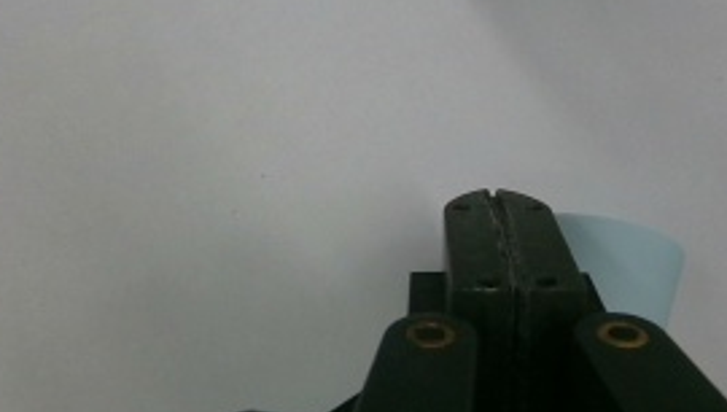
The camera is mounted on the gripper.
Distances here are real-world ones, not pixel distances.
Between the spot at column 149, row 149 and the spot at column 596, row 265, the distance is 10.0 cm.
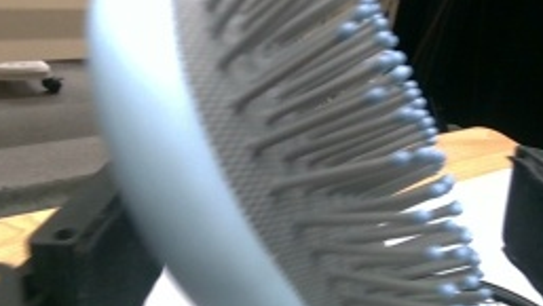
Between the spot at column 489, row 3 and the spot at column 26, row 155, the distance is 139.6 cm.
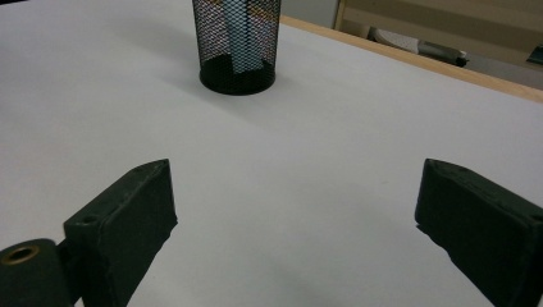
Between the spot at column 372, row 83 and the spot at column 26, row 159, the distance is 32.7 cm.
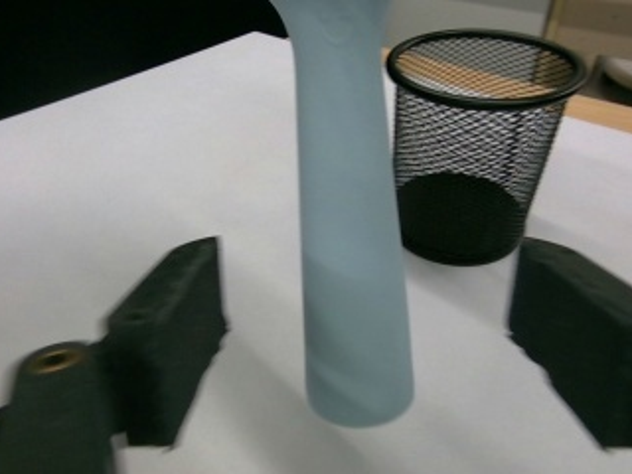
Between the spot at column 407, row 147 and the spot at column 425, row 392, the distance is 11.5 cm.
